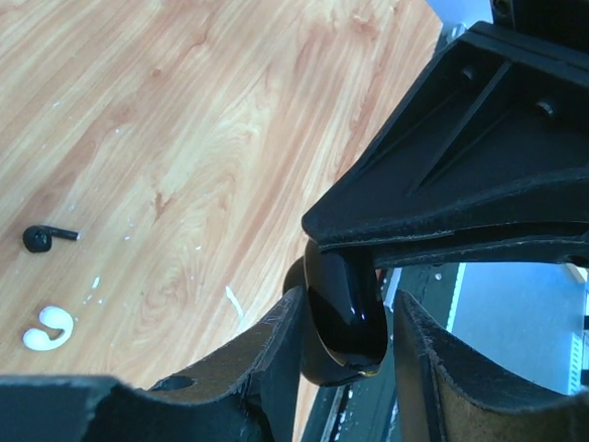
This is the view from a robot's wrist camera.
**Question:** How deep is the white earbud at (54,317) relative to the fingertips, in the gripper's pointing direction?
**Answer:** I'd say 0.056m.

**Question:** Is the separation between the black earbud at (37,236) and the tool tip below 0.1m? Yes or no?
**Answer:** No

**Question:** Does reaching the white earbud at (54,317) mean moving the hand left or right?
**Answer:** Easy: left.

